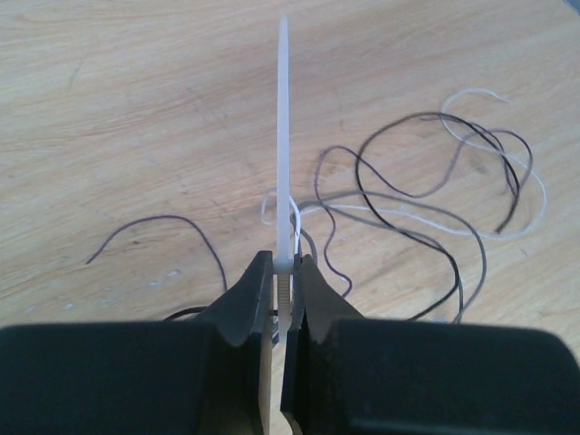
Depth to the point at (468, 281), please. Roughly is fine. 34 centimeters
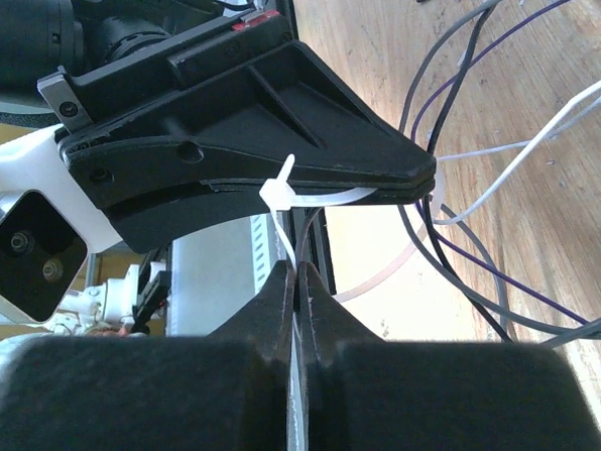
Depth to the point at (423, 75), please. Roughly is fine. 24 centimeters
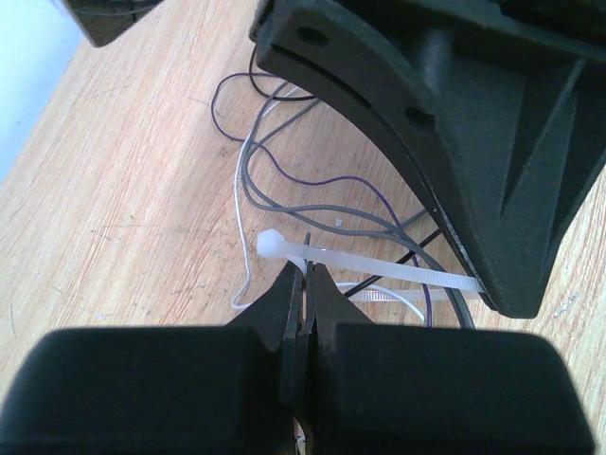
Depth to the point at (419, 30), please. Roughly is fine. 8 centimeters
